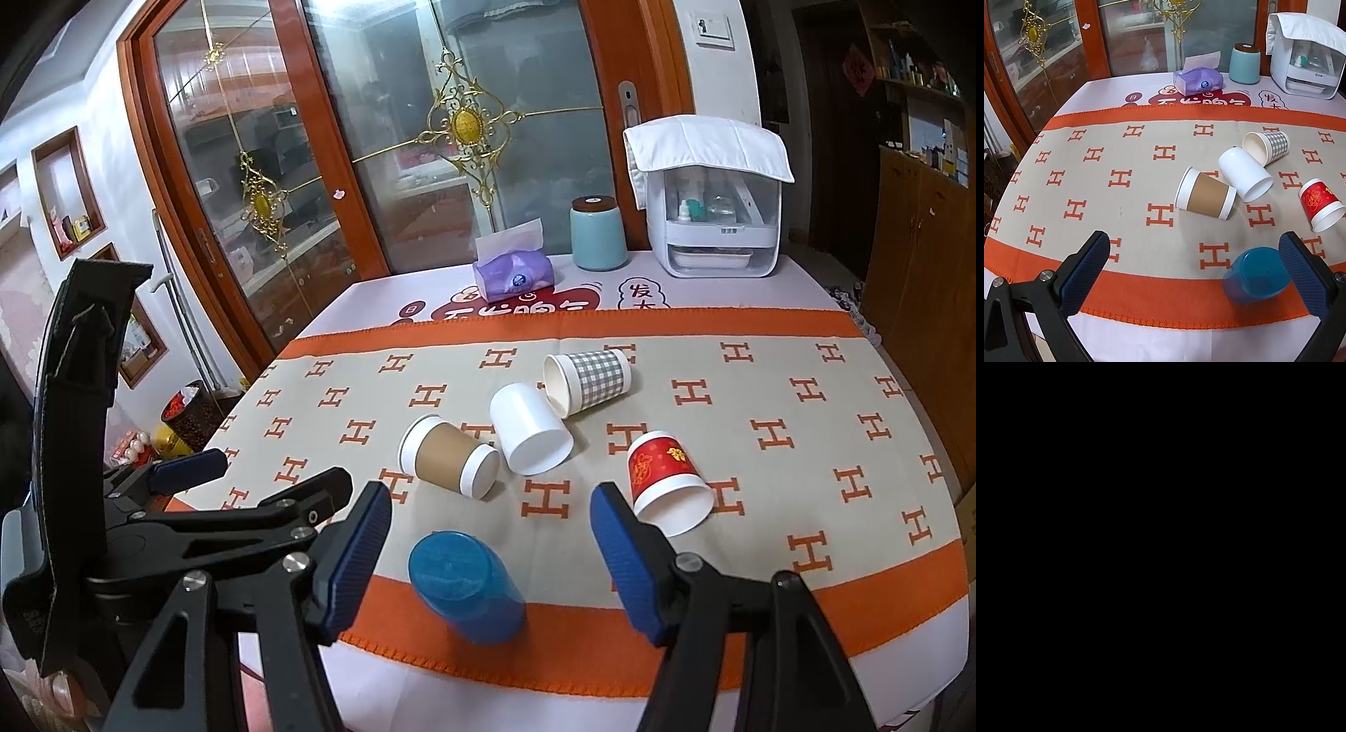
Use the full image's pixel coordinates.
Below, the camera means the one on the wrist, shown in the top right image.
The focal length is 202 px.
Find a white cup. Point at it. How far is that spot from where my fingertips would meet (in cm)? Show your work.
Where the fingertips would meet: at (1191, 228), depth ≈ 13.1 cm
White cup: at (1244, 174), depth ≈ 32.6 cm
Forward = object depth − fingertip depth = 32.6 − 13.1 = 19.5 cm
Right of the fingertips ≈ 8.7 cm
Down from the fingertips ≈ -3.8 cm
Straight-line distance = √(forward² + right² + down²) = √(19.5² + 8.7² + (-3.8)²) = 21.7 cm
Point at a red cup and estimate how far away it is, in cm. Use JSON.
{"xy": [1321, 205], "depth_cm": 27.8}
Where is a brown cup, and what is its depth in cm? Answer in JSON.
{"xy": [1206, 195], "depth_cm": 29.8}
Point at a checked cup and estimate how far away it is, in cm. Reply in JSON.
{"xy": [1270, 147], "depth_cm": 35.6}
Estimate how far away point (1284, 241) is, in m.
0.103
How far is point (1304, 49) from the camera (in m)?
0.488
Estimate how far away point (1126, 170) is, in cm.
40.3
